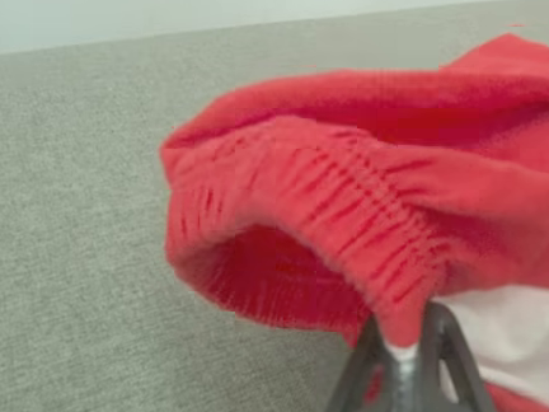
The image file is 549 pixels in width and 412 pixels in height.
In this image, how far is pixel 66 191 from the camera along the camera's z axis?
26.3 cm

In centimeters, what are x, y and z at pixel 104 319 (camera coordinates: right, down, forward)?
(-5.4, 3.7, 20.9)

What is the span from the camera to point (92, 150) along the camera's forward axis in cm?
28.8

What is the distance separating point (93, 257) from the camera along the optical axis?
0.232 meters

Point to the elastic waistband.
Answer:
(334, 206)

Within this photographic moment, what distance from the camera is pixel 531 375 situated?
0.119 metres

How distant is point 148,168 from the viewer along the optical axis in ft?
0.903

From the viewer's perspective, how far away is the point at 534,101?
0.173 m

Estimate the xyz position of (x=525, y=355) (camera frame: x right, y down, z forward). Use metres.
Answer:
(0.050, 0.030, 0.116)

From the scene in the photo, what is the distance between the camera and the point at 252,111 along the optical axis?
0.154 meters

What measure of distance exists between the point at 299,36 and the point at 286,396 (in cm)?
28.0

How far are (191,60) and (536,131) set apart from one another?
9.52 inches

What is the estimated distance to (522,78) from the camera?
0.557ft
